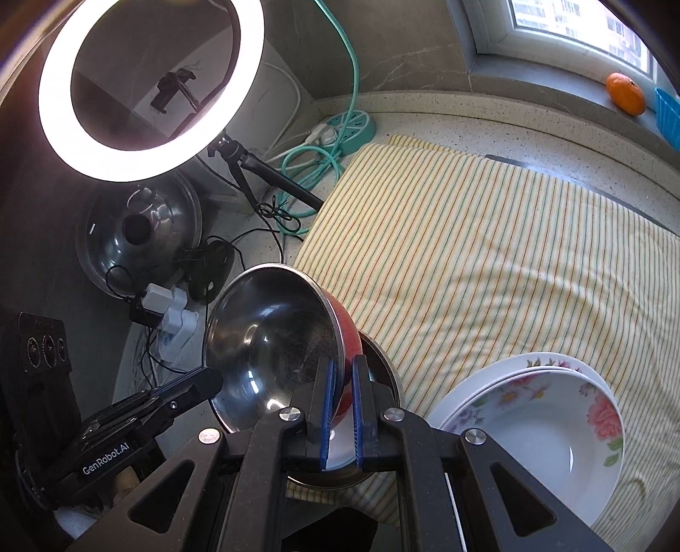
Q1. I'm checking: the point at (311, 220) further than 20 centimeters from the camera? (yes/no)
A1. yes

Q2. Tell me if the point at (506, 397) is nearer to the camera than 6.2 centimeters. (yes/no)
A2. no

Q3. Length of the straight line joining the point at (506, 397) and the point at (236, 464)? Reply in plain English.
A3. approx 17.4 centimeters

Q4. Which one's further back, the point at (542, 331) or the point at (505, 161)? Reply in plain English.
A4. The point at (505, 161) is the more distant one.

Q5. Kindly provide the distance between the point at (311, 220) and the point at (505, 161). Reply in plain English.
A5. Around 31.1 centimeters.

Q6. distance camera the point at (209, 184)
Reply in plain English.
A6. Depth: 46.1 centimeters.

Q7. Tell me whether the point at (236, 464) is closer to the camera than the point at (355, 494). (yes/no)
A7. yes

